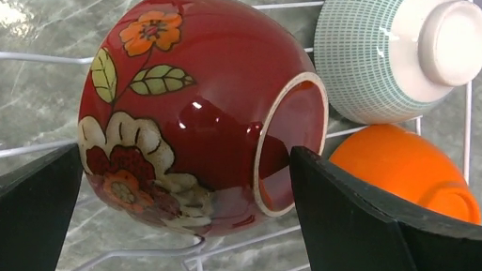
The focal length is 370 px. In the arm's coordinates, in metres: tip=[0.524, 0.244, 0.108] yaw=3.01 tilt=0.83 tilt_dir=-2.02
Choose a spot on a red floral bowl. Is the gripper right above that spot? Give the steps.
Red floral bowl: pixel (201, 96)
Spot straight below the gripper: (183, 153)
Offset right in the image ≈ -0.001 m
Offset up in the image ≈ 0.025 m
Image right, in the arm's axes = (cos(yaw), sin(yaw)) = (cos(3.01), sin(3.01)) = (-0.991, 0.131)
Image up, in the arm's axes = (-sin(yaw), cos(yaw)) = (-0.131, -0.991)
Move = offset right × image right + offset up × image up = -0.001 × (-0.991, 0.131) + 0.025 × (-0.131, -0.991) = (-0.002, -0.025) m
Target = tip + move = (0.524, 0.244) + (-0.002, -0.025) = (0.522, 0.219) m
Distance to move = √((-0.002)² + (-0.025)²) = 0.025 m
Lined up (within 0.02 m)? 0.025 ≥ 0.02, so no
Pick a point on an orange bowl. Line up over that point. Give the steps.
Orange bowl: pixel (389, 157)
Spot straight below the gripper: (183, 153)
Offset right in the image ≈ 0.149 m
Offset up in the image ≈ -0.022 m
Image right, in the arm's axes = (cos(yaw), sin(yaw)) = (cos(3.01), sin(3.01)) = (-0.991, 0.131)
Image up, in the arm's axes = (-sin(yaw), cos(yaw)) = (-0.131, -0.991)
Move = offset right × image right + offset up × image up = 0.149 × (-0.991, 0.131) + (-0.022) × (-0.131, -0.991) = (-0.145, 0.041) m
Target = tip + move = (0.524, 0.244) + (-0.145, 0.041) = (0.379, 0.285) m
Distance to move = √((-0.145)² + 0.041²) = 0.151 m
Lined up before the move (within 0.02 m)? 0.151 ≥ 0.02, so no
